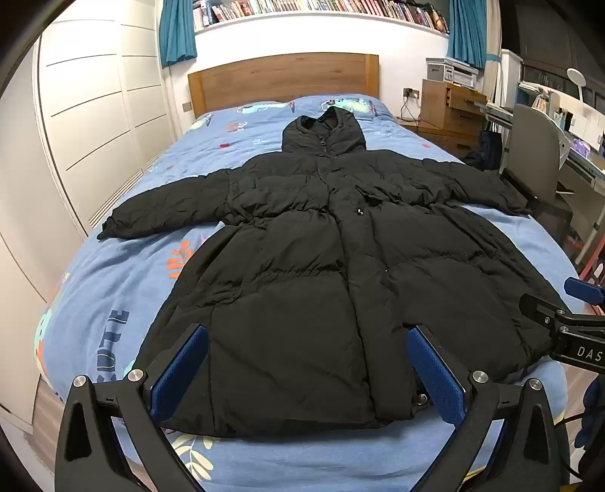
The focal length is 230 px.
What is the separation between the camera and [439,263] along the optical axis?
26.8 cm

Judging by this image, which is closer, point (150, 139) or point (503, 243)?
point (503, 243)

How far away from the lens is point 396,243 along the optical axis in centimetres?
29.8

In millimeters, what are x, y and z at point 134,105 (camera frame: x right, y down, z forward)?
(-1175, -1032, 1004)

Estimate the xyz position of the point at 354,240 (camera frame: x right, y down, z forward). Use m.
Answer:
(0.062, -0.021, 0.299)

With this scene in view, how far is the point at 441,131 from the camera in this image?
1475 millimetres

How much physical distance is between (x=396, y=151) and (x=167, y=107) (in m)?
1.950

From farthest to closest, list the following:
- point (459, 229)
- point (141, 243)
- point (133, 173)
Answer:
point (133, 173) > point (141, 243) > point (459, 229)

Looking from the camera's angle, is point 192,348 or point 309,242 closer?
point 192,348

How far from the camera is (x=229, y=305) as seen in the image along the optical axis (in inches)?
9.69

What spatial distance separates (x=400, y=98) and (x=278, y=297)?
7.191 feet

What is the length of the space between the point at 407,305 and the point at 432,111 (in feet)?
6.844

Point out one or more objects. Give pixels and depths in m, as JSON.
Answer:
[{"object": "long black puffer coat", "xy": [302, 272], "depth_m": 0.275}, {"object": "blue patterned bed", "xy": [114, 287], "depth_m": 0.328}, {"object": "wooden headboard", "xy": [284, 80], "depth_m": 1.467}]

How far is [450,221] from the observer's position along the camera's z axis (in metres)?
0.349

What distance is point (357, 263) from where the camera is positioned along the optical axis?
0.875 ft

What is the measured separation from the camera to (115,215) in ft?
1.375

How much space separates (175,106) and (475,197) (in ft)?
7.490

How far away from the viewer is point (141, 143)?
46.85 inches
